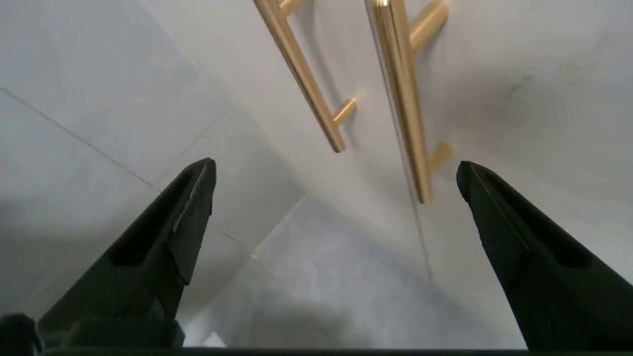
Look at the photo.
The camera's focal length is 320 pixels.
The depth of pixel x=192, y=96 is 54.7 centimeters.
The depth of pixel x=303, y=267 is 87.0 centimeters.
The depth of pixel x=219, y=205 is 71.7 centimeters.
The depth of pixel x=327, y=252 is 85.7 centimeters.
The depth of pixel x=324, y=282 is 82.4 centimeters.
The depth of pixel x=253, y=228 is 82.6 centimeters.
